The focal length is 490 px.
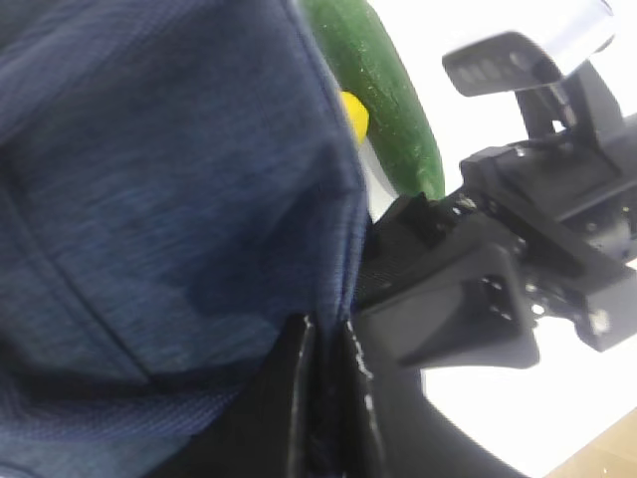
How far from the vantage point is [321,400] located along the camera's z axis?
10.2 centimetres

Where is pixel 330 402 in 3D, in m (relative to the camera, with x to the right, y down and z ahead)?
(0.003, 0.037, 0.102)

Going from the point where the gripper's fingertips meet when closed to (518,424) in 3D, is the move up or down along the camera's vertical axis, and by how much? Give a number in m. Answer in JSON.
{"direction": "down", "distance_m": 0.131}

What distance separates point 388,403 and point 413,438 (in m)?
0.010

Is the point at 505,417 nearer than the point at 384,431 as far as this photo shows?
No

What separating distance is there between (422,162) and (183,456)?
275mm

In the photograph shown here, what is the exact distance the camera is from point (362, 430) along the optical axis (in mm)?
73

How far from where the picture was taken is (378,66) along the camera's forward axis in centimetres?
29.5

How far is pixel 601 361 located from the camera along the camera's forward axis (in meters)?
0.432

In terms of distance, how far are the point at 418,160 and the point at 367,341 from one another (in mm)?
231

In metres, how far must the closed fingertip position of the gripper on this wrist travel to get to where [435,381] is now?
0.282

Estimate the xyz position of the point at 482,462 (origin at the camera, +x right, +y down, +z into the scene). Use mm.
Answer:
(21, 31, 63)

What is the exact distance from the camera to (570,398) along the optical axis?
41.8 cm

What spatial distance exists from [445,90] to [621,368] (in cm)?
29.6

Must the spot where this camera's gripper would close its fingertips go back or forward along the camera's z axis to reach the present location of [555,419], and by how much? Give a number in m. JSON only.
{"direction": "forward", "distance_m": 0.292}

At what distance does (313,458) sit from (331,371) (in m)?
0.017

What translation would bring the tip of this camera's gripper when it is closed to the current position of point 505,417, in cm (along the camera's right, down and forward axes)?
(14.7, 12.4, 27.3)

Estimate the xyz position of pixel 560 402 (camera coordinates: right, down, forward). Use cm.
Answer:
(20.3, 15.1, 41.4)

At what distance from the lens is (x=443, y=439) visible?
0.069 meters

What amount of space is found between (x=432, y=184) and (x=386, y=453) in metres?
0.274

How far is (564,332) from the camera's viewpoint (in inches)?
16.48

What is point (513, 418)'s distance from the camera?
1.301ft

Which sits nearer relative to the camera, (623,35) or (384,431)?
(384,431)

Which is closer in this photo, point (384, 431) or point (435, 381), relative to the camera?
point (384, 431)

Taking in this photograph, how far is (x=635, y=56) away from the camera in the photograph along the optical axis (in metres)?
0.449
